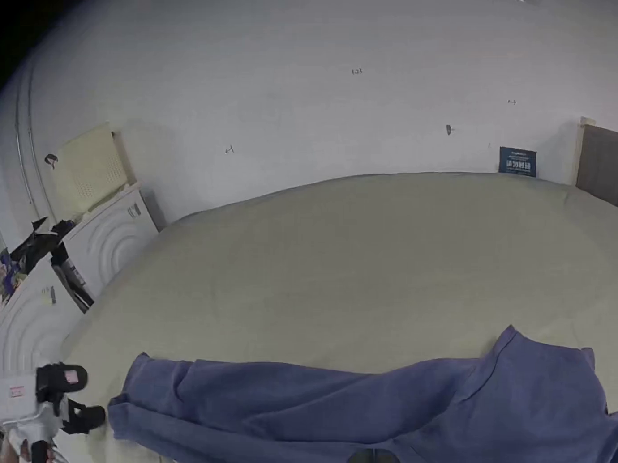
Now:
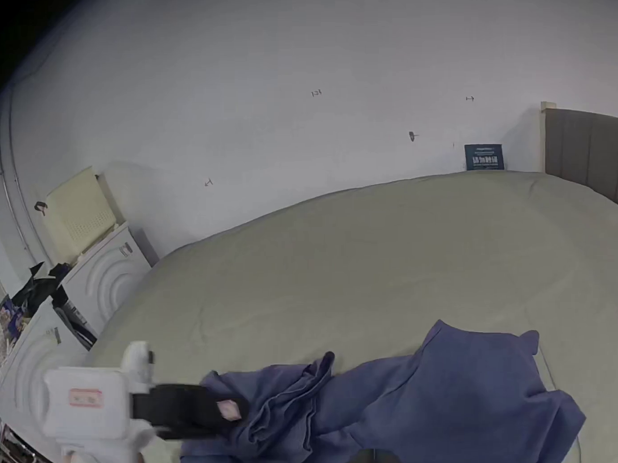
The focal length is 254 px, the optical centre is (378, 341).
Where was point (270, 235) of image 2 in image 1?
[293, 211]
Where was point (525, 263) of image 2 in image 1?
[568, 276]
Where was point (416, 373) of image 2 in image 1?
[489, 381]
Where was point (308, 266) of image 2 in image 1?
[340, 247]
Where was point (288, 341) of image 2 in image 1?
[321, 326]
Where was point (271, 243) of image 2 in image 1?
[295, 218]
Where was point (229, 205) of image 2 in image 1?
[248, 176]
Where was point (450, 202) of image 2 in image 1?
[488, 202]
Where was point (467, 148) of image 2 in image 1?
[502, 150]
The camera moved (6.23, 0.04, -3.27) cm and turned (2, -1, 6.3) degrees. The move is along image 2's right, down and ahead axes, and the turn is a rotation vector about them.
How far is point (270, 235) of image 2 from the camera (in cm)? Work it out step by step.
In image 1: (293, 211)
Lens distortion: too large to triangulate
Depth by eye ≈ 72.5 cm
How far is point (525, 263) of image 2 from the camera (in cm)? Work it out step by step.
In image 1: (568, 276)
Lens distortion: too large to triangulate
Depth by eye ≈ 37.0 cm
